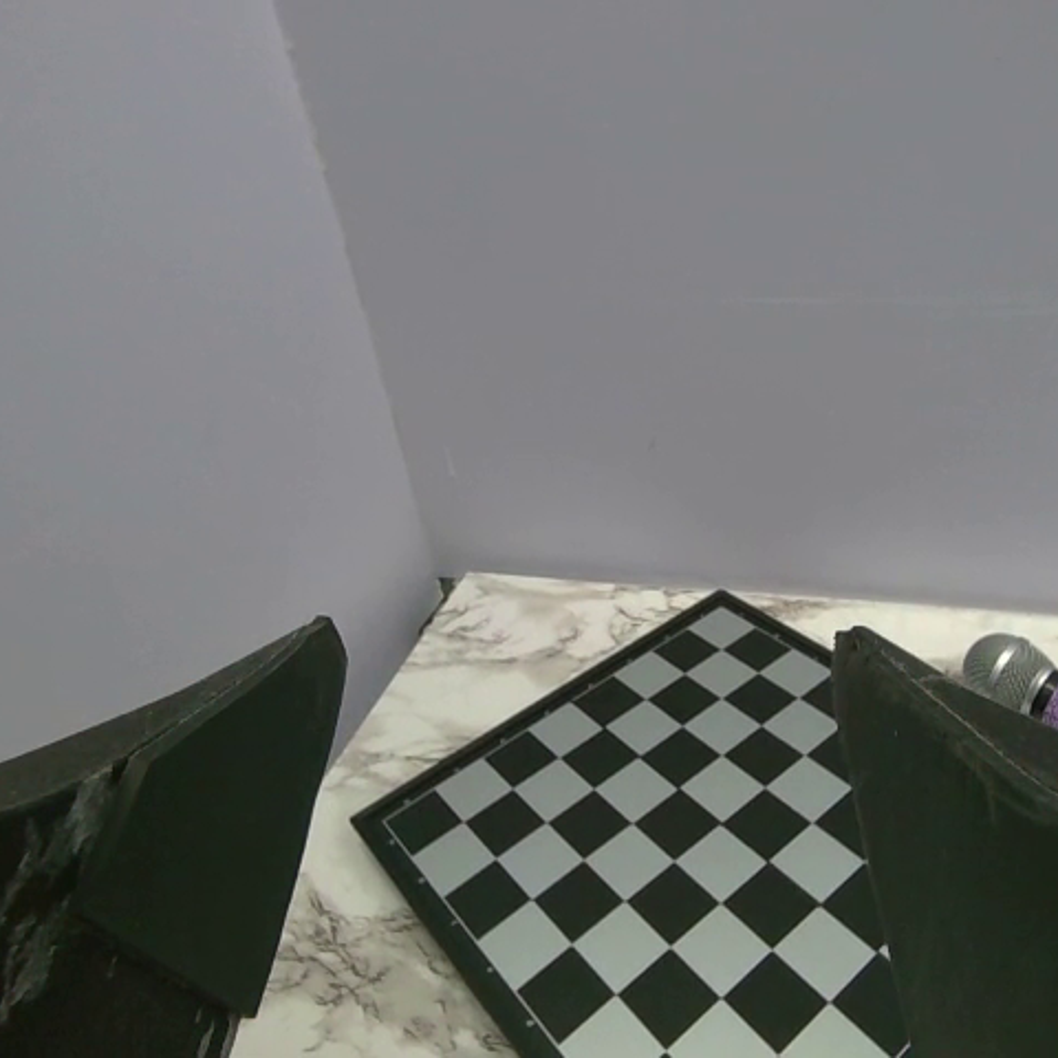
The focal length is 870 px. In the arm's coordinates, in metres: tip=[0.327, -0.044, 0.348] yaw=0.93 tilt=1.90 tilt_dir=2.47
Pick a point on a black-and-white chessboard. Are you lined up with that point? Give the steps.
Black-and-white chessboard: pixel (631, 865)
Where the gripper would land if it went straight down: below the image
Gap right in the image ~ -0.011 m
Gap up in the image ~ 0.195 m
Image right, in the arm's axes = (cos(yaw), sin(yaw)) = (cos(0.93), sin(0.93)) = (0.598, 0.802)
Image up, in the arm's axes = (-sin(yaw), cos(yaw)) = (-0.802, 0.598)
Move = gap right * image right + gap up * image up = -0.011 * (0.598, 0.802) + 0.195 * (-0.802, 0.598) = (-0.163, 0.108) m
New position = tip + move = (0.327, -0.044) + (-0.163, 0.108) = (0.164, 0.064) m
Distance to move = sqrt((-0.163)**2 + 0.108**2) = 0.196 m
Lined up (within 0.02 m)? 0.196 >= 0.02, so no
